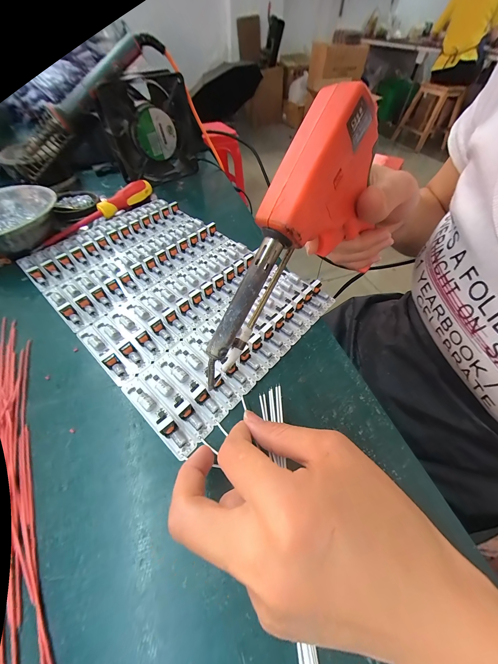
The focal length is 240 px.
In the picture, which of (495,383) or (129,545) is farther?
(495,383)

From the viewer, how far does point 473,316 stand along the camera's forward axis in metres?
0.194

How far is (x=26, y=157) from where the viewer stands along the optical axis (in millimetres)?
323

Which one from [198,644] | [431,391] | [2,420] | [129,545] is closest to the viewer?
[198,644]

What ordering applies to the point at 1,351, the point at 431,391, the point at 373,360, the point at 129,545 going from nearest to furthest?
the point at 129,545, the point at 1,351, the point at 431,391, the point at 373,360

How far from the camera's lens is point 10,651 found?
0.362ft

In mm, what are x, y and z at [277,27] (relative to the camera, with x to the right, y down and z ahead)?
(197, -2134, 1674)

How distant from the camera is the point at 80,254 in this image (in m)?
0.270

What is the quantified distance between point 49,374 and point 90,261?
0.462 ft

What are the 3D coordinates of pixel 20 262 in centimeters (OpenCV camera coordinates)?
(-25.9, -7.9, 27.1)

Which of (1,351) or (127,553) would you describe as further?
(1,351)

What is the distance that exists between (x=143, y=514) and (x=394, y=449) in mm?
163

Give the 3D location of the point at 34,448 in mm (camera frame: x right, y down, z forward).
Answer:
(-144, 78, 160)

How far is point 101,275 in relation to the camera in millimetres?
250

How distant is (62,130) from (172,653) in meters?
0.527

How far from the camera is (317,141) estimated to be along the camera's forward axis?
0.123 metres

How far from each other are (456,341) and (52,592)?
322mm

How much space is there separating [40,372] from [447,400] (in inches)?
15.29

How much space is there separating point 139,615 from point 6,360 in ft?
0.673

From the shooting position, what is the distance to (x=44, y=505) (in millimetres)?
143

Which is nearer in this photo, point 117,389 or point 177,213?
point 117,389

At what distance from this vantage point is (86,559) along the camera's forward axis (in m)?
0.129

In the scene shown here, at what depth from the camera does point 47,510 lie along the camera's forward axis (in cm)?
14.1
